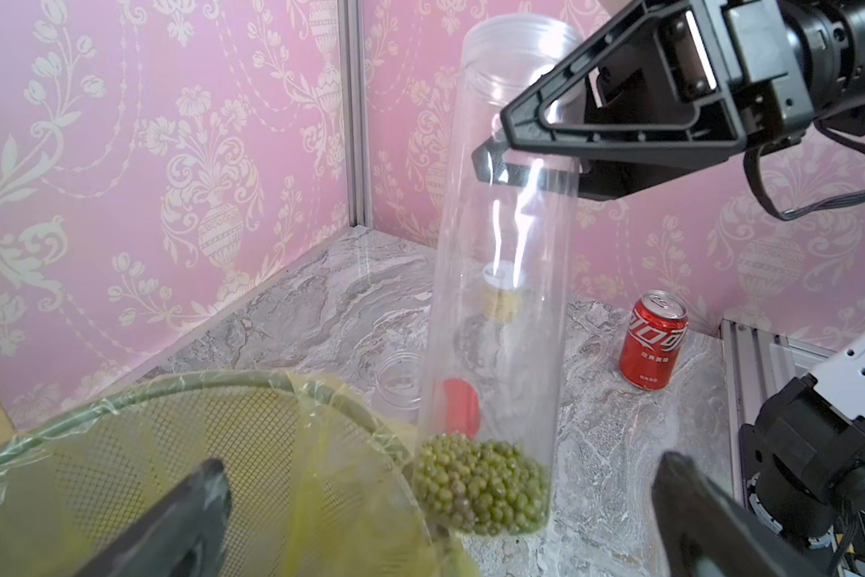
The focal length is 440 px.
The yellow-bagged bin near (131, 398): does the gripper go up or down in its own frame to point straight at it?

down

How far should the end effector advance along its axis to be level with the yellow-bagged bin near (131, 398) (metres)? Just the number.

0.102

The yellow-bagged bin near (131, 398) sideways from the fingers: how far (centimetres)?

left 16.1

